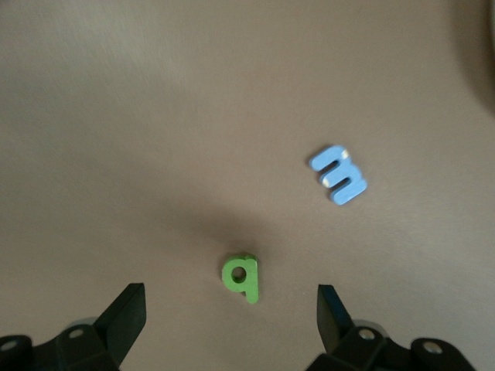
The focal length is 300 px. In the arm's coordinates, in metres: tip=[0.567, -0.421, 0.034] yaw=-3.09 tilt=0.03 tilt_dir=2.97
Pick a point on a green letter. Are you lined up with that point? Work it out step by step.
Green letter: pixel (246, 285)
Where the gripper would land: (233, 276)
Gap right in the picture ≈ 0.009 m
Gap up in the picture ≈ -0.006 m
Picture right, in the arm's axes = (cos(yaw), sin(yaw)) = (cos(-3.09), sin(-3.09)) = (-0.999, -0.052)
Picture up, in the arm's axes = (-sin(yaw), cos(yaw)) = (0.052, -0.999)
Move = gap right × picture right + gap up × picture up = 0.009 × (-0.999, -0.052) + (-0.006) × (0.052, -0.999) = (-0.009, 0.006) m
Target = tip + move = (0.567, -0.421) + (-0.009, 0.006) = (0.558, -0.415) m
Length of the move = √((-0.009)² + 0.006²) = 0.011 m
Lined up (within 0.02 m)? 0.011 < 0.02, so yes
